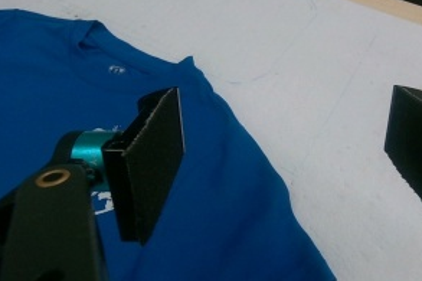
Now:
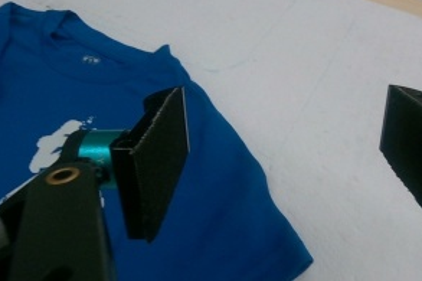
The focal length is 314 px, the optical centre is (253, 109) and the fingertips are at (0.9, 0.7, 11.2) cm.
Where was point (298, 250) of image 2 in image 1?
[320, 268]
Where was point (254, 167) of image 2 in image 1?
[276, 182]
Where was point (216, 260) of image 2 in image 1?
[237, 275]
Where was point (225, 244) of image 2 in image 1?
[246, 259]
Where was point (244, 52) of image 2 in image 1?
[266, 65]
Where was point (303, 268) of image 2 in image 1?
out of view
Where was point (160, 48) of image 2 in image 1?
[184, 59]
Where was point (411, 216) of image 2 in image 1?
out of view
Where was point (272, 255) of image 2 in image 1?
[294, 273]
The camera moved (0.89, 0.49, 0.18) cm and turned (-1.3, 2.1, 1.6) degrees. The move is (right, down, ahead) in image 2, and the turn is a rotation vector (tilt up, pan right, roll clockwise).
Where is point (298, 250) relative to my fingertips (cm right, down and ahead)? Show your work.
In image 1: (320, 268)
Lens distortion: small
Without the rotation = (320, 268) rotated by (1.3, -2.1, -1.6) degrees = (312, 256)
Shift in x = 312 − 298 = 14 px
Pixels from centre = 312 − 253 = 59 px
Depth = (focal length × move right − pixels from centre × move ahead) / shift = (314 × 0.89 − 59 × 0.18) / 14 = (279.46 − 10.62) / 14 = 268.84 / 14 = 19.2 cm
Right of the camera = (x − centre x) × depth / focal length = (298 − 253) × 19.2 / 314 = 2.8 cm
Down from the camera = (y − centre y) × depth / focal length = (250 − 109) × 19.2 / 314 = 8.6 cm
Offset = (right, down, depth) − fingertips = (2.8, 8.6, 19.2) − (0.9, 0.7, 11.2) = (1.9, 7.9, 8.0) cm
Is that point where the fingertips would close? no
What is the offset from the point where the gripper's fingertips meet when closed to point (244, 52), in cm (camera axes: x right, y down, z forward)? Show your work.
In image 1: (266, 65)
Lens distortion: small
Without the rotation = (266, 65) rotated by (1.3, -2.1, -1.6) degrees = (253, 58)
Shift in x = 253 − 244 = 9 px, too small to triangulate
Estimated depth ≈ 30.5 cm
Right of the camera = (x − centre x) × depth / focal length = (244 − 253) × 30.5 / 314 = -0.9 cm
Down from the camera = (y − centre y) × depth / focal length = (52 − 109) × 30.5 / 314 = -5.5 cm
Offset = (right, down, depth) − fingertips = (-0.9, -5.5, 30.5) − (0.9, 0.7, 11.2) = (-1.8, -6.2, 19.3) cm
Is that point where the fingertips would close? no
